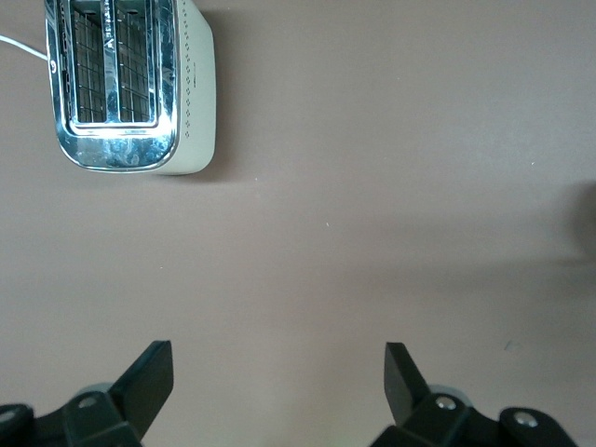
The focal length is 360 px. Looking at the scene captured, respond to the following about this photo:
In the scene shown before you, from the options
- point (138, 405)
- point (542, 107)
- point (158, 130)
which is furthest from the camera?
point (542, 107)

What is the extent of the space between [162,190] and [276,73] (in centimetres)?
27.0

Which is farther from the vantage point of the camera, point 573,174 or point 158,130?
point 573,174

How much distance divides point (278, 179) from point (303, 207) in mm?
61

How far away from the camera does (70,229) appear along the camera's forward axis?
62.5cm

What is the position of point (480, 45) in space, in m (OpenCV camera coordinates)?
(0.279, -0.283, 0.554)

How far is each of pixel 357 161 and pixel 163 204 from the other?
333 millimetres

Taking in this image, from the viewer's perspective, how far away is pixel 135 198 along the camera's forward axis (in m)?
0.613

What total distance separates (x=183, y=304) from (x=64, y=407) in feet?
1.822

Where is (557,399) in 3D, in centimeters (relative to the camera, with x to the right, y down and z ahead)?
(44.8, 30.1, 62.6)

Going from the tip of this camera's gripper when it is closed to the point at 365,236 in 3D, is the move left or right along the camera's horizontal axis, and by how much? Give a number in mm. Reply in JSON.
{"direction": "right", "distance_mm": 118}

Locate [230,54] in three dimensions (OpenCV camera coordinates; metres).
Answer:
(-0.113, -0.277, 0.574)

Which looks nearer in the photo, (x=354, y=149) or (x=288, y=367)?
(x=354, y=149)

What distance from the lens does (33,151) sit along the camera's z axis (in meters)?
0.610

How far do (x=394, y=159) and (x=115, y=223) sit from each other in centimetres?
48.4

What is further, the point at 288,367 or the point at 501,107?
the point at 288,367

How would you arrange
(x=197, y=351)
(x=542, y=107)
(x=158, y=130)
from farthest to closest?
(x=197, y=351)
(x=542, y=107)
(x=158, y=130)

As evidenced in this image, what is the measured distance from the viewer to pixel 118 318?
64.3cm

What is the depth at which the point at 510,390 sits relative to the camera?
62.7 cm

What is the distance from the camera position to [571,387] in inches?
24.46

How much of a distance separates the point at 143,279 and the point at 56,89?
0.329 meters

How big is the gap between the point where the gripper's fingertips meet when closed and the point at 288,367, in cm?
51.1

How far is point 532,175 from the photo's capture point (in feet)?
1.891

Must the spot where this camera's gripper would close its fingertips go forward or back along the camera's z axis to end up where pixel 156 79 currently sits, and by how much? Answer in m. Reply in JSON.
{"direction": "forward", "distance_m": 0.253}

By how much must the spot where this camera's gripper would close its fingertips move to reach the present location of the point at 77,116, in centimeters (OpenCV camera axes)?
(-25.7, -19.5, 26.5)

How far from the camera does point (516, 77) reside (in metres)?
0.558

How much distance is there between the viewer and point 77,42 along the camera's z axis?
42.9 cm
